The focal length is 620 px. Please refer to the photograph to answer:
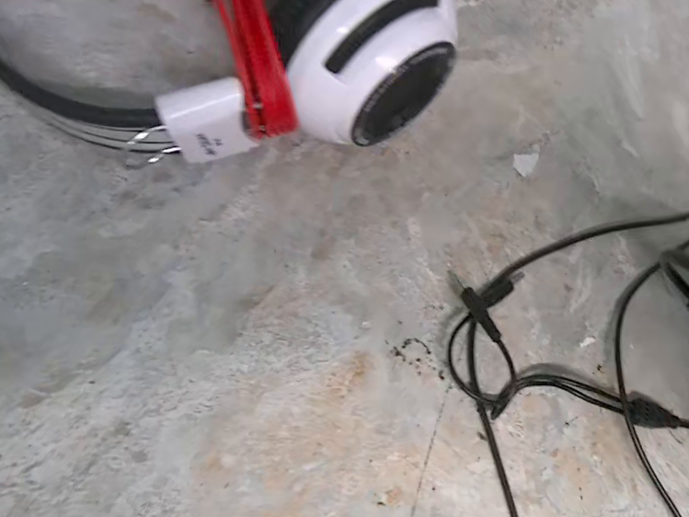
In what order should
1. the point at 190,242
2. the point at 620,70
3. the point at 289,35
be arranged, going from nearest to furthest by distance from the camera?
the point at 289,35, the point at 190,242, the point at 620,70

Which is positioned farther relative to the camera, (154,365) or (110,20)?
(110,20)

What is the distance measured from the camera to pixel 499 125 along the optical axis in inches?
15.25

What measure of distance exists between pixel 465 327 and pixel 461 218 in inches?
2.43

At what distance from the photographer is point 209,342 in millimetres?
318

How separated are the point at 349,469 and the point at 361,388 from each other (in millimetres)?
37

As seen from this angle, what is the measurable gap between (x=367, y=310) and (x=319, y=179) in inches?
2.81

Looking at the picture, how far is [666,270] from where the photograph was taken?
0.370 meters

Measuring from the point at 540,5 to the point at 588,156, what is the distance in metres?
0.109

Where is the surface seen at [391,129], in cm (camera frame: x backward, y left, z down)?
(-33.7, -2.7, -6.3)

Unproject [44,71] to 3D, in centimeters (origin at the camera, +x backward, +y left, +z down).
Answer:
(-34.9, 13.1, -8.0)

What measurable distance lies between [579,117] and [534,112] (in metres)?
0.035

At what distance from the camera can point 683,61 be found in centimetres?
43.8

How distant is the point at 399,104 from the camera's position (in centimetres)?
31.9

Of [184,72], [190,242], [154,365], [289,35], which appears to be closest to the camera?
[289,35]

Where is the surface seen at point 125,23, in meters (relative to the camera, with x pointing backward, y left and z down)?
(-0.365, 0.102, -0.109)

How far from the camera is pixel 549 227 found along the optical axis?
1.212 feet

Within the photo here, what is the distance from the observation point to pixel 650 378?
348 millimetres

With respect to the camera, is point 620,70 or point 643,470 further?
point 620,70

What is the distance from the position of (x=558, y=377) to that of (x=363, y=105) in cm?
17.2

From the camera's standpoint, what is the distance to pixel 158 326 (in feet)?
1.039

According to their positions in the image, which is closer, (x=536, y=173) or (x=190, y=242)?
(x=190, y=242)

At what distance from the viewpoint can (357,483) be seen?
0.305m
